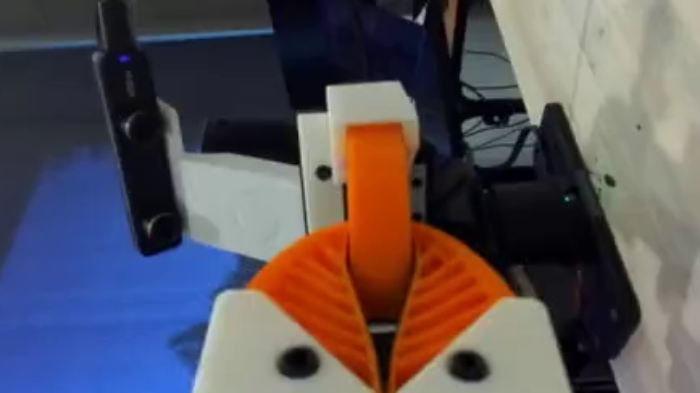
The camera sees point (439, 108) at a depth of 0.93 m.
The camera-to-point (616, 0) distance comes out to 0.37 m.
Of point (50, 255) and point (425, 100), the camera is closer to point (425, 100).
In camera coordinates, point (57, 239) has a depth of 3.04 m.
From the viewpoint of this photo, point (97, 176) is 3.26 m away.
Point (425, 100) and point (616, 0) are 0.63 m apart.
